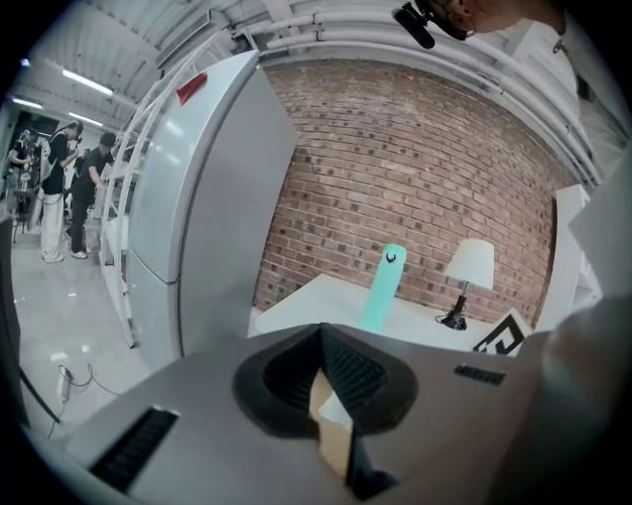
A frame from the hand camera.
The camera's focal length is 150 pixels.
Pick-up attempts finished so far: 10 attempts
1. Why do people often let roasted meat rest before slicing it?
Resting helps the meat keep more of its juices when it is cut.
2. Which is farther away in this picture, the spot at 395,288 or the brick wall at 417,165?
brick wall at 417,165
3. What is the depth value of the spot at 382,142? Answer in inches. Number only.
28.6
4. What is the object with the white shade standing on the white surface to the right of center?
It is a table lamp with a dark base.
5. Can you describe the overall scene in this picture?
This is a wide, fisheye-style view of an indoor space, with a gripper in the foreground holding something tan and white. Behind it are a white surface with a few items on it, a patterned wall and a tall pale appliance. A few people are standing in the background on the left, and part of another person shows at the top right.
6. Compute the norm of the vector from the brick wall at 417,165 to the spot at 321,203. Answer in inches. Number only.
23.6
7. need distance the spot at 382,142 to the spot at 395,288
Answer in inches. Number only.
33.2
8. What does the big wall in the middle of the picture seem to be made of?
Reddish-brown bricks.
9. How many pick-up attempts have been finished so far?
10 attempts.
